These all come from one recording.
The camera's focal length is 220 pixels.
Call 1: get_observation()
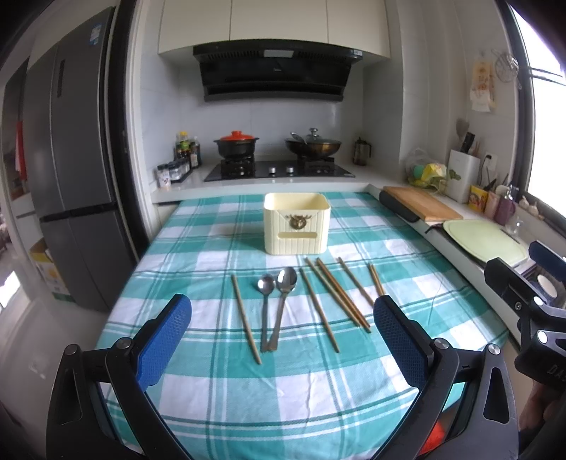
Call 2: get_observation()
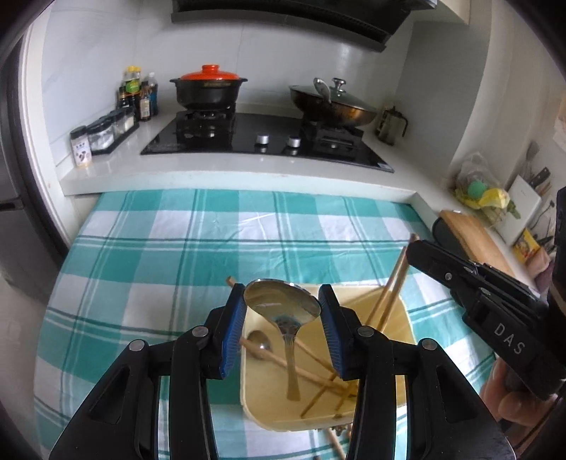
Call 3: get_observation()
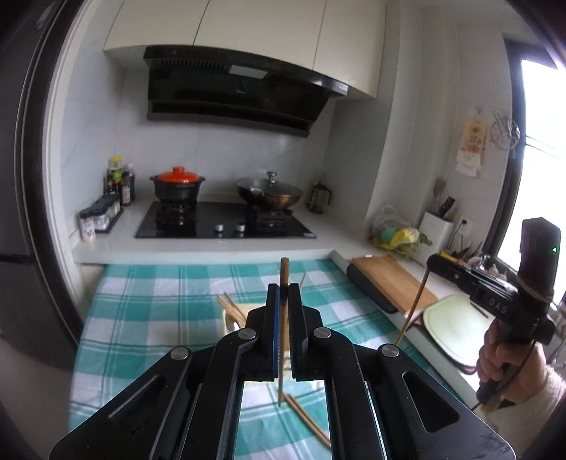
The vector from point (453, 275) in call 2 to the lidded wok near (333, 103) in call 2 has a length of 23.0 inches.
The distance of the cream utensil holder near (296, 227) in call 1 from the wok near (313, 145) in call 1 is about 26.8 inches.
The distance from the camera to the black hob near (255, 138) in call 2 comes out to 23.6 inches.
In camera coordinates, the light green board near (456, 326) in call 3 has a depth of 19.4 inches.
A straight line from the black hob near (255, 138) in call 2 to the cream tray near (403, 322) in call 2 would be 23.4 inches long.
